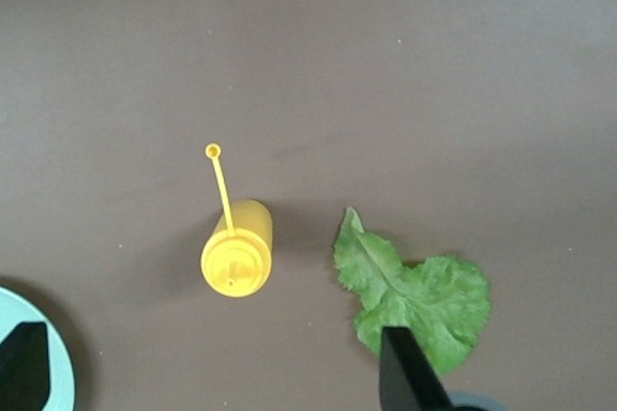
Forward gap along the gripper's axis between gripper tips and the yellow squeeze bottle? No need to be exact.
Estimated 202 mm.

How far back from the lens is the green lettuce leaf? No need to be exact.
Its depth is about 504 mm.

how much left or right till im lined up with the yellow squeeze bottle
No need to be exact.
I'd say 1 mm right.

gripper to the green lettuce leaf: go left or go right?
The green lettuce leaf? right.

